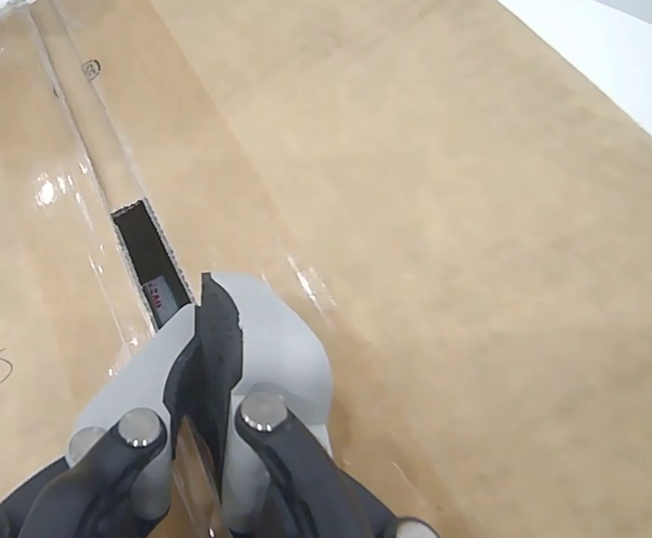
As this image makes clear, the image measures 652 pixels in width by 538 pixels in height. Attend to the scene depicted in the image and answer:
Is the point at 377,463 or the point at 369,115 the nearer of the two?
the point at 377,463

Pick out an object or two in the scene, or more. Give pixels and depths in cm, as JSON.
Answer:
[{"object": "short dark slit", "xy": [147, 244], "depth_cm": 13.4}, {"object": "box", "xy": [418, 161], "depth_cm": 13.8}]

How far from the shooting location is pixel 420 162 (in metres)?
0.138

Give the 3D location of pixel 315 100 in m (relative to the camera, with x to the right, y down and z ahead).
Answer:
(-0.004, -0.053, 0.149)

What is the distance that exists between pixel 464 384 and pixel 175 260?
0.087 meters

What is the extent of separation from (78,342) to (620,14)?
0.410m

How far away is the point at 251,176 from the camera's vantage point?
14.0 centimetres

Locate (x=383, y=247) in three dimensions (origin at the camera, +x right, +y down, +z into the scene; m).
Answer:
(0.014, -0.006, 0.130)

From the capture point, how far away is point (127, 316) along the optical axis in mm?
124

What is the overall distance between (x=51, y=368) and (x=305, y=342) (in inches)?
3.14

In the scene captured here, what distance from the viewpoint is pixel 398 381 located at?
0.124m

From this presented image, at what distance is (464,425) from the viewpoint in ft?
0.393

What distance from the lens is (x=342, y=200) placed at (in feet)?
0.444

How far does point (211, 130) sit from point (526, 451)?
12.8 cm

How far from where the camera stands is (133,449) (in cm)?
7.1

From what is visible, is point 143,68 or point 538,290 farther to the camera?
point 143,68

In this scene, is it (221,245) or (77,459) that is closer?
(77,459)

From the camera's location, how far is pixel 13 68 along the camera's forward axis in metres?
0.160
